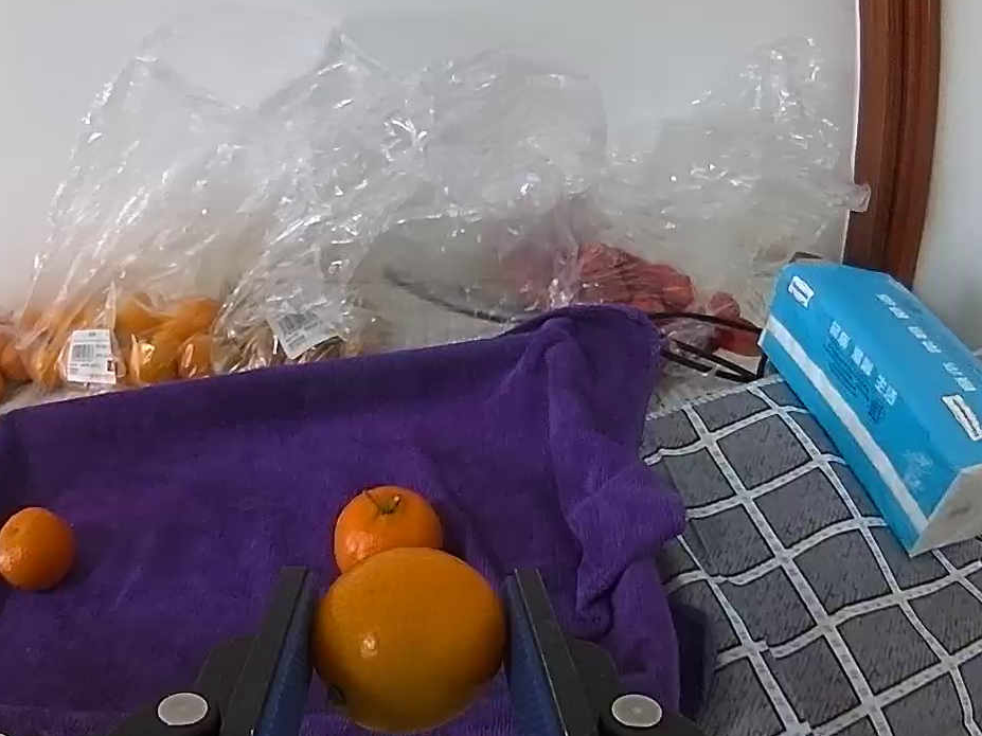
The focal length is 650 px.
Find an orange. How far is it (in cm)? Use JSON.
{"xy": [406, 639], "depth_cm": 9.9}
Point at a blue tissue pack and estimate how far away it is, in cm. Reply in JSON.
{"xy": [935, 438], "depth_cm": 19.7}
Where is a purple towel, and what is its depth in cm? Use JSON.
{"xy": [188, 491], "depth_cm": 32.0}
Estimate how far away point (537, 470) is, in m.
0.297
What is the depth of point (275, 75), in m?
0.403
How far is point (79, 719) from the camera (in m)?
0.184
